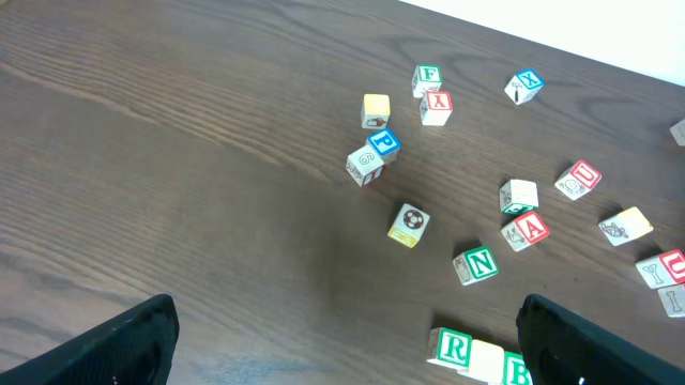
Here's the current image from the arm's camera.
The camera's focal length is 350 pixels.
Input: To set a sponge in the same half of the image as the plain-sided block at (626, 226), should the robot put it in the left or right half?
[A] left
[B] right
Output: B
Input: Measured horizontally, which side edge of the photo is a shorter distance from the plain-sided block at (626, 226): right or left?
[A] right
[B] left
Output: A
